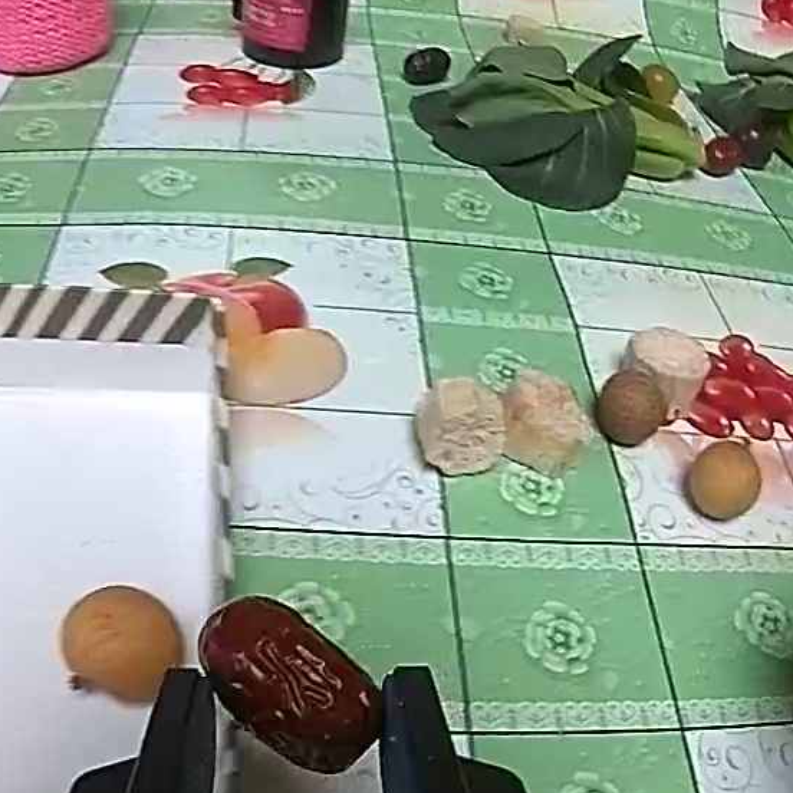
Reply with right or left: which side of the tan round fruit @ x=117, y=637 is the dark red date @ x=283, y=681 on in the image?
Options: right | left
right
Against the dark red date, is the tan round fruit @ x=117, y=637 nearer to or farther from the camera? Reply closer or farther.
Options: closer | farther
farther
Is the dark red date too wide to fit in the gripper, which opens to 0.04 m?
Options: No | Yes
No
